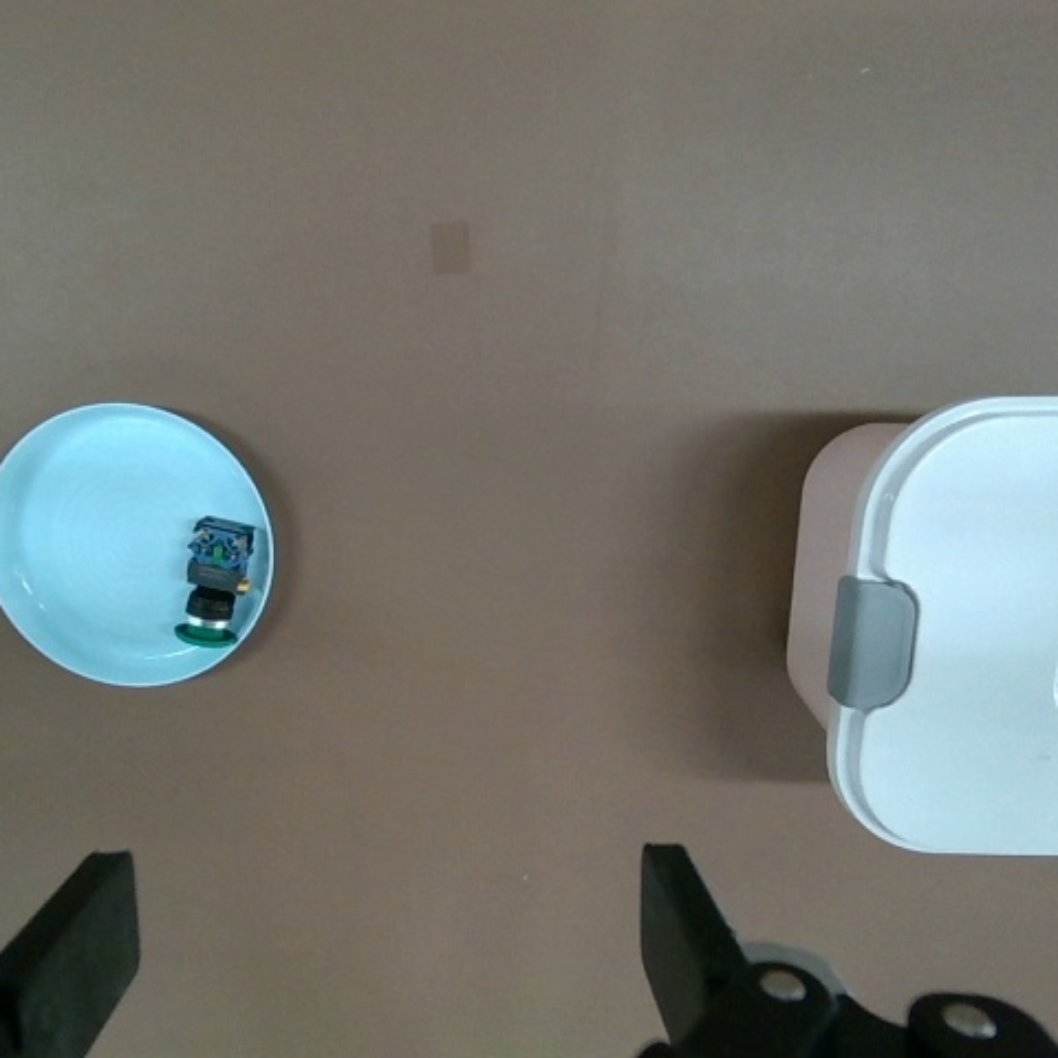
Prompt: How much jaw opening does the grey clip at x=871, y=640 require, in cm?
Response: 3.9

